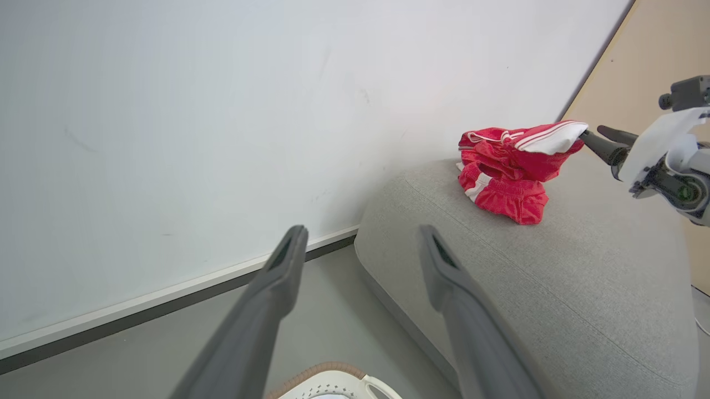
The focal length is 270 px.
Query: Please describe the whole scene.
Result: A robot gripper on the right holds part of a red and white garment that rests on a grey cushioned seat against a pale wall. Two dark gripper fingers reach in from the bottom of the view, and the rim of a light-coloured basket shows on the grey floor between them.
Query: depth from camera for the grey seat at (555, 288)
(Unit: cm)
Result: 37.7cm
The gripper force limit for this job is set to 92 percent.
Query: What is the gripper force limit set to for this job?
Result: It is set to 92 percent.
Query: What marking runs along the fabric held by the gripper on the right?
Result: It has white stripes or trim.
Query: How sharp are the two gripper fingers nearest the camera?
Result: They look soft and blurry compared with the rest of the scene.
